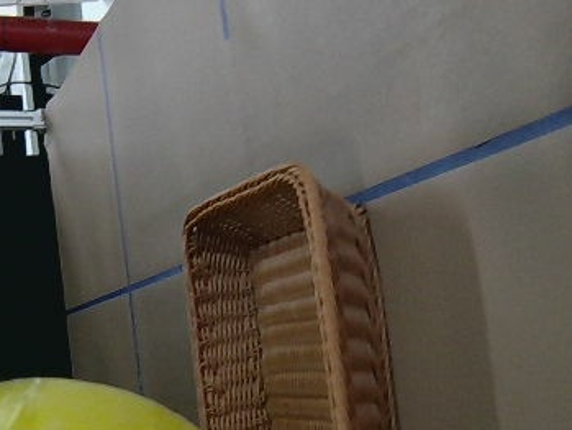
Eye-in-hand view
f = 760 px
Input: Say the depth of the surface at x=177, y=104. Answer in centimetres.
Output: about 90.4 centimetres
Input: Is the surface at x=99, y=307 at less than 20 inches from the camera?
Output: no
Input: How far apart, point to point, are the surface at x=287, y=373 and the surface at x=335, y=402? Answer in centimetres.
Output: about 16.3 centimetres
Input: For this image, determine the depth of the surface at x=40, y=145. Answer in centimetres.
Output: about 152.0 centimetres
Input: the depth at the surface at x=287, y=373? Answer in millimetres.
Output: about 679 millimetres
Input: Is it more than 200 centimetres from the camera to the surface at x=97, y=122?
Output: no
